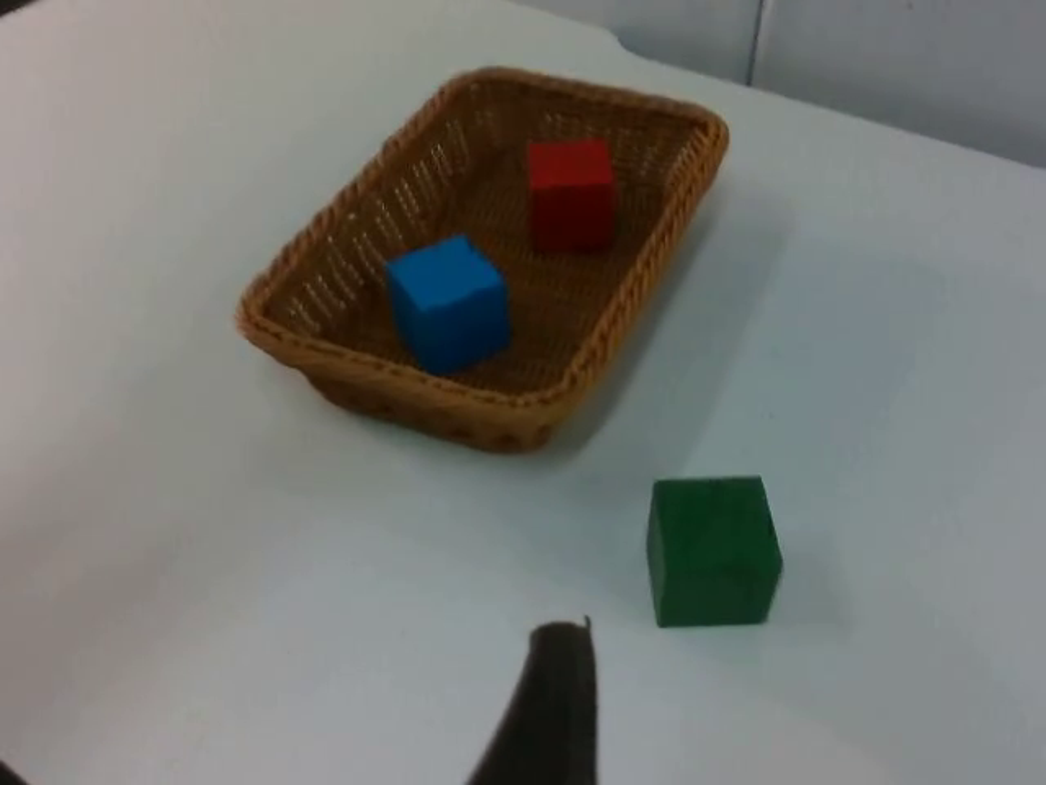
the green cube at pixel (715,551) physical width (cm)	5.9
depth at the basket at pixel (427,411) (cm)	50.1
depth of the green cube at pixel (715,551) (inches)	16.5
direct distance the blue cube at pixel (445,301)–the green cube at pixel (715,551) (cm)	19.6
